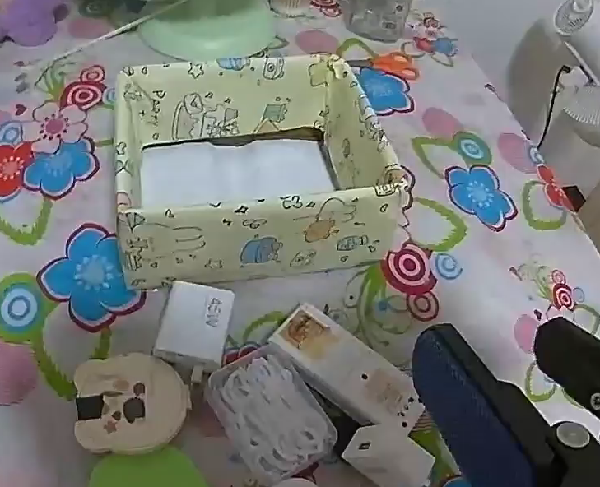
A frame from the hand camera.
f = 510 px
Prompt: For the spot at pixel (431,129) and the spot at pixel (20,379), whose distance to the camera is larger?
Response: the spot at pixel (431,129)

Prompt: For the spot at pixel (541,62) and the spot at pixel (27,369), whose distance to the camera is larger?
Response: the spot at pixel (541,62)

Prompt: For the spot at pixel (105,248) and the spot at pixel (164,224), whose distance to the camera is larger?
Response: the spot at pixel (105,248)

